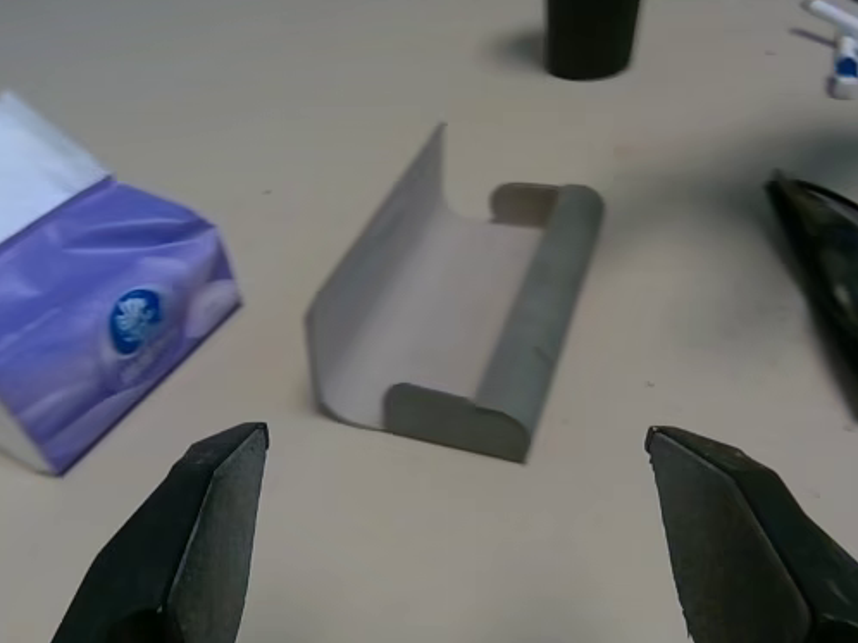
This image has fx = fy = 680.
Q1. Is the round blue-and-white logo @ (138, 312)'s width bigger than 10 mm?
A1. Yes.

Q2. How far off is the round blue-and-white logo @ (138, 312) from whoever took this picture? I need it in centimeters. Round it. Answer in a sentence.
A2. Measured from the camera, the round blue-and-white logo @ (138, 312) is 26 cm away.

